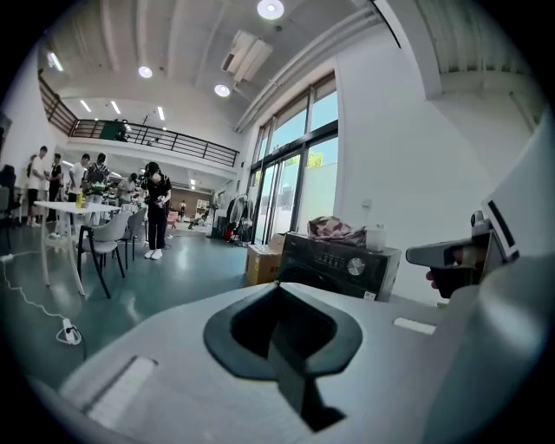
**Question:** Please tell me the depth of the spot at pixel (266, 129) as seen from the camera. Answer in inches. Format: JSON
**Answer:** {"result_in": 177.8}

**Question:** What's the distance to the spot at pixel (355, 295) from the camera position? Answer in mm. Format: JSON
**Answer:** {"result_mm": 409}

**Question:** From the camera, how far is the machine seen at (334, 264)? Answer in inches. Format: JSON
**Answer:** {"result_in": 19.9}

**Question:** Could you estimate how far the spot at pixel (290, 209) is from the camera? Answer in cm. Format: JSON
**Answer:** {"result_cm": 266.8}

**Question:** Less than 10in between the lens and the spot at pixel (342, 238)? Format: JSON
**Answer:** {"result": false}

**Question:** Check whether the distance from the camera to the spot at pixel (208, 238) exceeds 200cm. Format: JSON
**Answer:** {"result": true}

